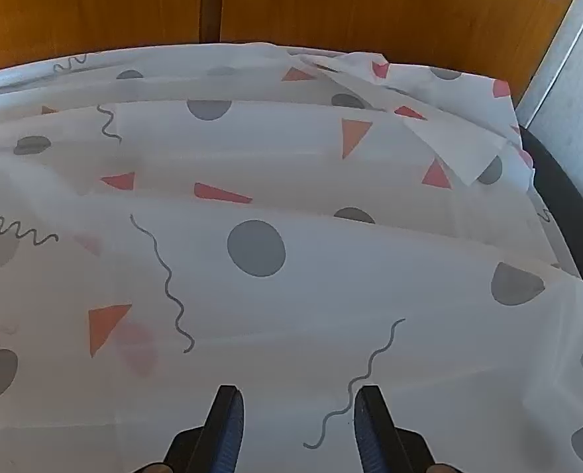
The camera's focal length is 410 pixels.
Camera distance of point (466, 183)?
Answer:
The camera is separated from point (466, 183) by 290 millimetres.
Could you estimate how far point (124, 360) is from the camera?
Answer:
The picture puts point (124, 360) at a depth of 184 millimetres.
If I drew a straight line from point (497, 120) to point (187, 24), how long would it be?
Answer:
Taking depth into account, point (497, 120) and point (187, 24) are 286 millimetres apart.
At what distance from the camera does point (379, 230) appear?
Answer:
The z-distance from the camera to point (379, 230) is 200 millimetres.
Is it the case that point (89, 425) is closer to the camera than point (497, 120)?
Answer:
yes
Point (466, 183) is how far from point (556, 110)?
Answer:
The vector from point (556, 110) to point (466, 183) has a length of 250 millimetres.
